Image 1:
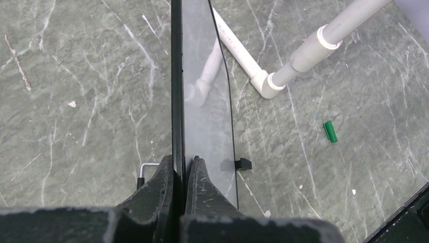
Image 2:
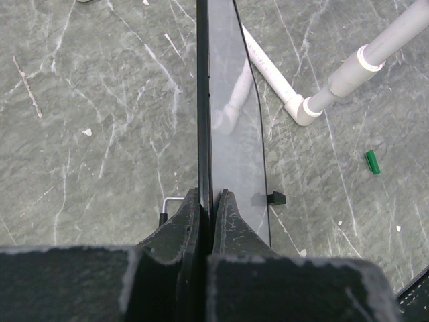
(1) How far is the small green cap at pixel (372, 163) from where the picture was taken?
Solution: Somewhere near 18.7 in.
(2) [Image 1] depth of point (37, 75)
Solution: Estimated at 15.5 in.
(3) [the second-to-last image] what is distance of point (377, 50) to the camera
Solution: Somewhere near 24.3 in.
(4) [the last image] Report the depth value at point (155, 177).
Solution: Looks like 16.3 in.
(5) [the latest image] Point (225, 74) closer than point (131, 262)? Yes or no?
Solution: no
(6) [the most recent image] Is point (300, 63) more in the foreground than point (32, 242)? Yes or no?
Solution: no
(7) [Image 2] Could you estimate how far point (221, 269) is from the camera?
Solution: Depth: 1.3 in.
